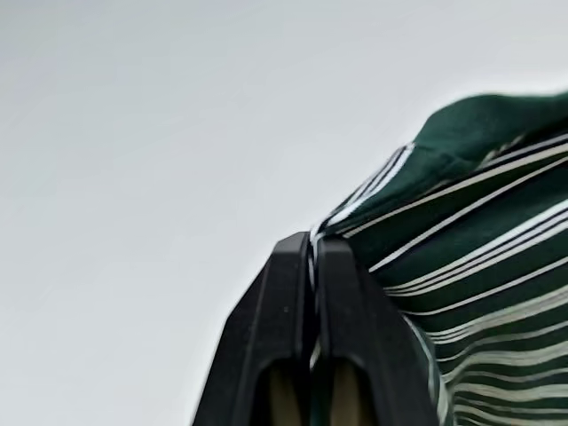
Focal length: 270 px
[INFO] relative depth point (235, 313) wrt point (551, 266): -0.025 m
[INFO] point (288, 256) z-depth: 0.074 m
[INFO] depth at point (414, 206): 0.082 m
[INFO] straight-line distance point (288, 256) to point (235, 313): 0.021 m
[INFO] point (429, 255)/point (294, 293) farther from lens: Point (429, 255)
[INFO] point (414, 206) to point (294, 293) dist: 0.047 m
